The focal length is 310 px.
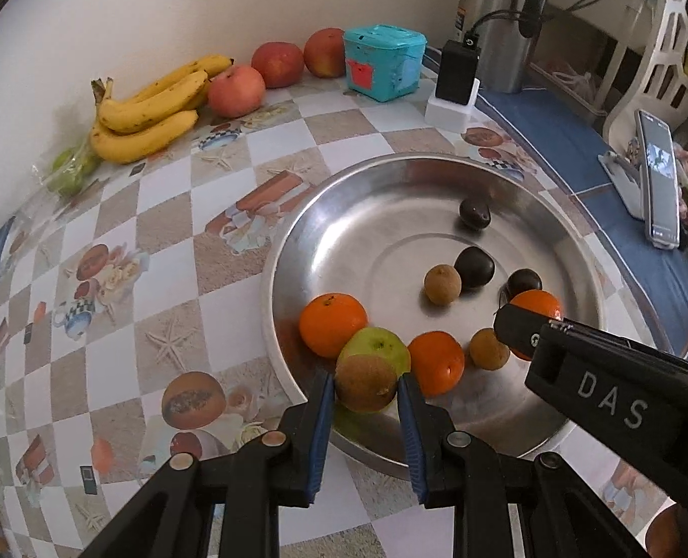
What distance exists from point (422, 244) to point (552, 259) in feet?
0.355

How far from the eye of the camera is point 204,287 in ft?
0.733

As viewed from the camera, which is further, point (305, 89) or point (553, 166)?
point (305, 89)

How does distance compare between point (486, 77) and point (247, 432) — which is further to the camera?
point (486, 77)

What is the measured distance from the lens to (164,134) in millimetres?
306

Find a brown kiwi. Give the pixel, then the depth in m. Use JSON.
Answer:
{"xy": [366, 381], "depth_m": 0.111}

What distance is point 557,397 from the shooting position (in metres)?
0.056

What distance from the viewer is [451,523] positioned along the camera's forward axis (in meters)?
0.134

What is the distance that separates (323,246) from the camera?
0.733 ft

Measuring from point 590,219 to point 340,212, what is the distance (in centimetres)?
25.4

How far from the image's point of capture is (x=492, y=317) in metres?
0.199

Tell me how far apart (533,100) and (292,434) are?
20.85 inches

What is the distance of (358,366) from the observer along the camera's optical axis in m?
0.115

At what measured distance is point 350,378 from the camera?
4.41 inches

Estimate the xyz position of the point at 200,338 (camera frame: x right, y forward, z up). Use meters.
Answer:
(-0.105, 0.204, -0.041)

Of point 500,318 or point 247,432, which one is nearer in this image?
point 500,318

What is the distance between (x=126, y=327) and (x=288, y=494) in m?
0.227

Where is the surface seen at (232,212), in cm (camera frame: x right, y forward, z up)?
(-9.9, 25.7, 5.9)
